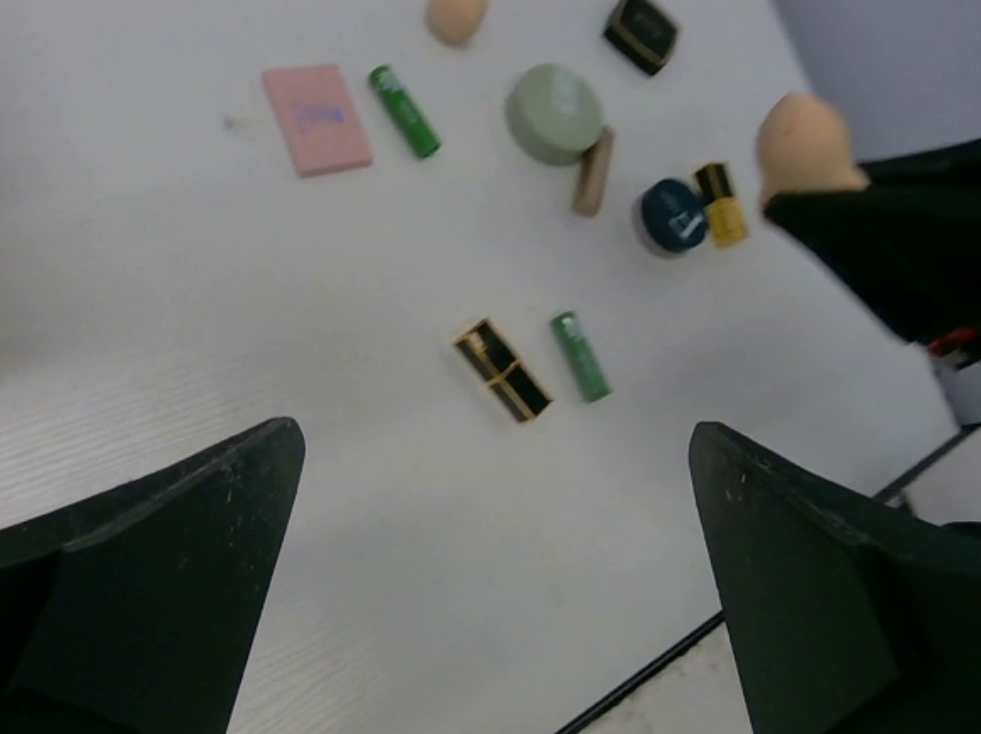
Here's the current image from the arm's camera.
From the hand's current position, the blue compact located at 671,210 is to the right.
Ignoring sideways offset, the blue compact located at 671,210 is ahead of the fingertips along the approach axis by 0.356m.
